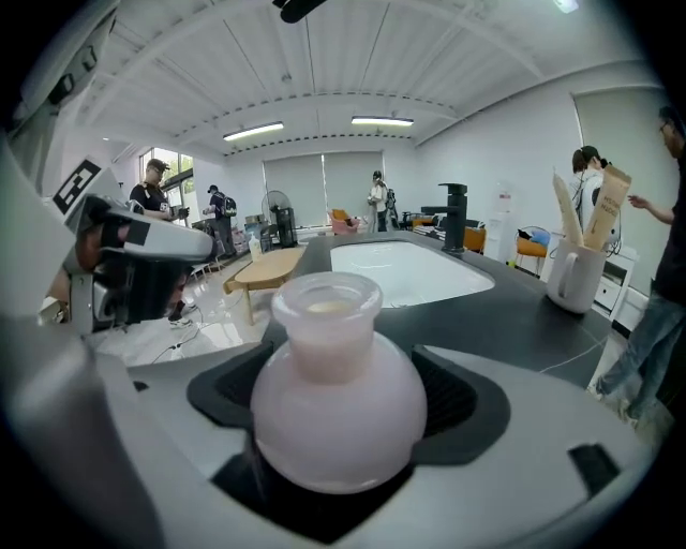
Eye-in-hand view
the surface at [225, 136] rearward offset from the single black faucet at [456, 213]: 1.75 metres.
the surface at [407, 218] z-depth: 4.24 metres.
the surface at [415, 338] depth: 0.14 metres.
